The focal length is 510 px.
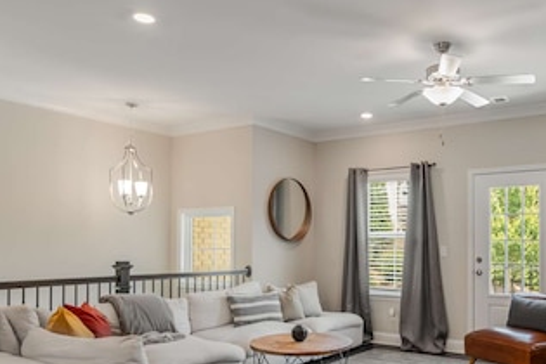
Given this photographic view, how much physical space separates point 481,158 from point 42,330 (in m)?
4.60

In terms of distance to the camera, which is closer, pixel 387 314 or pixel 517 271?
pixel 517 271

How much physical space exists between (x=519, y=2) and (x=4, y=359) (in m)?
3.73

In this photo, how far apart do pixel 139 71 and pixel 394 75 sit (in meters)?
2.28

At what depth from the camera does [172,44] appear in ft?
14.0

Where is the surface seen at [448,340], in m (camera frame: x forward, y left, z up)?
(5.56, -2.07, -1.87)

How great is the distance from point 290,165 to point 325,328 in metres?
2.32

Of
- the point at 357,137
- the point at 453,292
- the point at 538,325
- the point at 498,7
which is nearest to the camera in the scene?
the point at 498,7

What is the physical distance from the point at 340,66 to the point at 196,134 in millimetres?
2897

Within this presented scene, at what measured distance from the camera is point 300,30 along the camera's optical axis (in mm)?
3827

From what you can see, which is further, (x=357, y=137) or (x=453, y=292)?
(x=357, y=137)

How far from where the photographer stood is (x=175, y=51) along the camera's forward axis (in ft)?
14.4

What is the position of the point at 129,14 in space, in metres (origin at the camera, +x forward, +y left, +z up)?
(3.78, 0.91, 1.08)

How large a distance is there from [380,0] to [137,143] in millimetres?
4306

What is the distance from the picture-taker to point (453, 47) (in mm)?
3960

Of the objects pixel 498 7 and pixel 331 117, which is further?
pixel 331 117

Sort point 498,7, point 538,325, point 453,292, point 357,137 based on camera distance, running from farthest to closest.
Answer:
point 357,137, point 453,292, point 538,325, point 498,7

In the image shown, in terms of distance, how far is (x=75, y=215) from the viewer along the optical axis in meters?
6.09

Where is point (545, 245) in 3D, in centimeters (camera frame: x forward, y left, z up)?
(501, -292, -66)

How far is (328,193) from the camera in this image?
22.8 ft

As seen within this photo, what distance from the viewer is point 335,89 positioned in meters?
5.15

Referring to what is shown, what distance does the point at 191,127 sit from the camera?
690 centimetres

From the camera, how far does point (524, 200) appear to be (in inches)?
206
